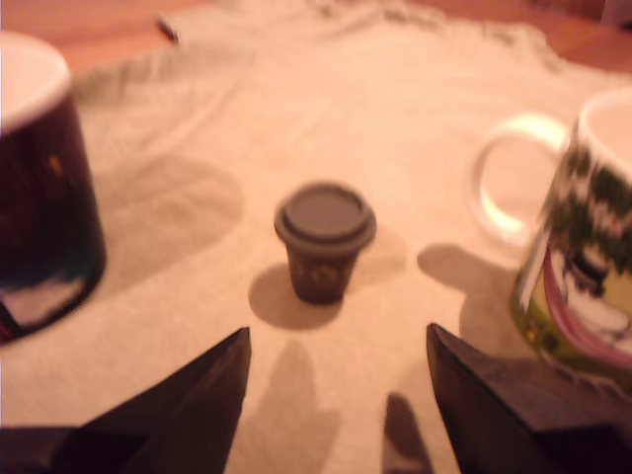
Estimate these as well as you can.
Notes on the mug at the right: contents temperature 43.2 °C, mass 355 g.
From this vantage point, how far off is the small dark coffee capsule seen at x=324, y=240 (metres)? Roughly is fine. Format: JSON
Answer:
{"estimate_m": 0.15}
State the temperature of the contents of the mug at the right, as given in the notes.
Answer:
The contents of the mug at the right are at 43.2 °C.
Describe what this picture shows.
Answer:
A tiny dark object shaped like a lidded takeaway cup stands on a pale, wrinkled cloth between two mugs, with dark gripper fingers in the foreground.
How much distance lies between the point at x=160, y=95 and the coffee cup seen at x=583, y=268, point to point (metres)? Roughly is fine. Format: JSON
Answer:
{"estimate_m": 0.26}
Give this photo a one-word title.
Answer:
Cups
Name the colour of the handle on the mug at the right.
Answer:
White
